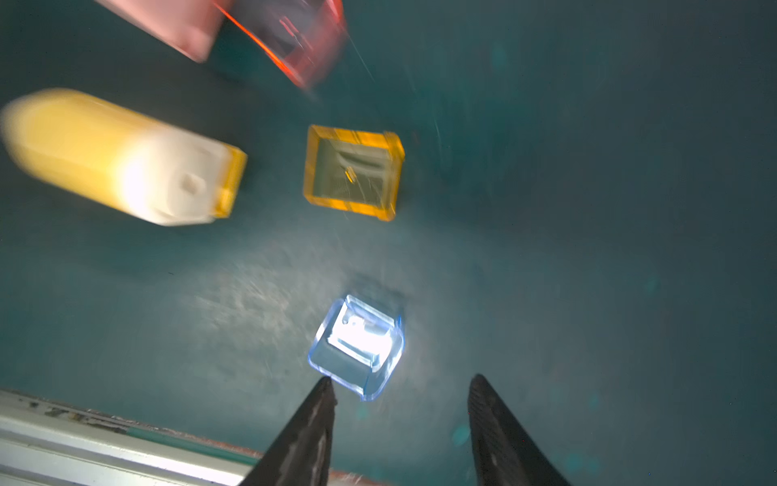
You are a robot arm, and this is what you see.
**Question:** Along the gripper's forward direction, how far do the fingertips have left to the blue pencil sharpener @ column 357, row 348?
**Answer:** In the gripper's forward direction, the gap from the tips to the blue pencil sharpener @ column 357, row 348 measures 9.9 cm.

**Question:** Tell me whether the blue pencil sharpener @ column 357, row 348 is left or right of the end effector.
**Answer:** To bring the tool in line with the blue pencil sharpener @ column 357, row 348, nudge it left.

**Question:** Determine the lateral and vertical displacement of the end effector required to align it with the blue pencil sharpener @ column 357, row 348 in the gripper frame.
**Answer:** To center the blue pencil sharpener @ column 357, row 348 on the tool axis, the gripper moves 3.3 cm to the left and 8.7 cm down.

